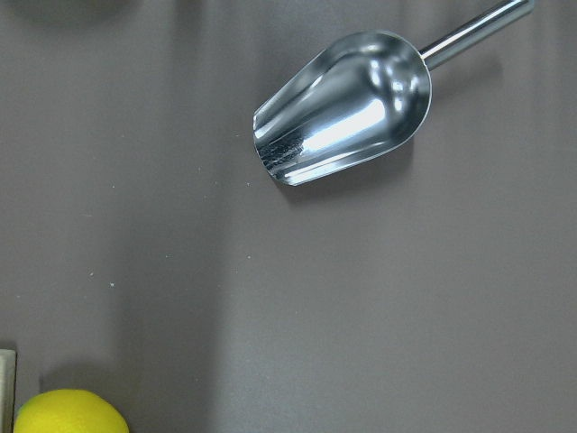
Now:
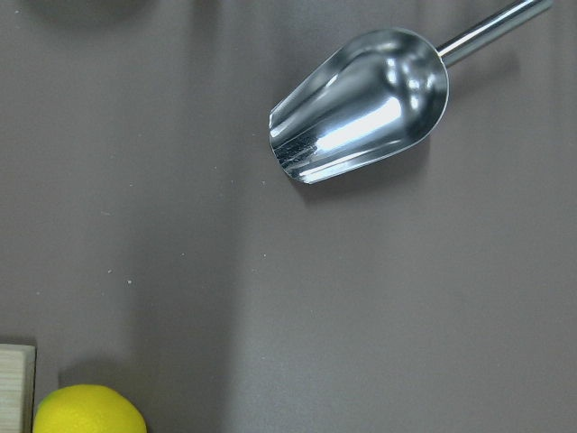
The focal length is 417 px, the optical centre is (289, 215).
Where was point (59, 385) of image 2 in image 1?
[40, 390]
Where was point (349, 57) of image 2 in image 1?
[333, 58]
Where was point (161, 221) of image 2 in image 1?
[144, 223]
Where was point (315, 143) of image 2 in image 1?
[300, 145]
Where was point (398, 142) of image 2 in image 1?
[383, 143]
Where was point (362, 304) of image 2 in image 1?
[347, 305]
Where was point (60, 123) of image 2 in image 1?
[41, 123]
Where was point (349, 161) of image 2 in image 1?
[334, 163]
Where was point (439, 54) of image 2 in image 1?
[422, 57]
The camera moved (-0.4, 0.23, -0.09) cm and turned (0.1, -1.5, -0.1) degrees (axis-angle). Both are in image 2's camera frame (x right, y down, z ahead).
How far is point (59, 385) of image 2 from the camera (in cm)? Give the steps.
In image 1: (40, 390)
Lens distortion: small
With the camera's turn undone = (40, 390) rotated by (-0.1, 1.5, 0.1) degrees = (54, 388)
Shift in x = 54 - 59 = -5 px, too small to triangulate
Depth by eye: about 35.5 cm
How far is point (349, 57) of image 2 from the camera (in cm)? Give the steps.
In image 1: (333, 58)
Lens distortion: small
With the camera's turn undone = (333, 58) rotated by (-0.1, 1.5, 0.1) degrees = (344, 58)
Shift in x = 344 - 349 = -5 px, too small to triangulate
Depth by eye: about 33.1 cm
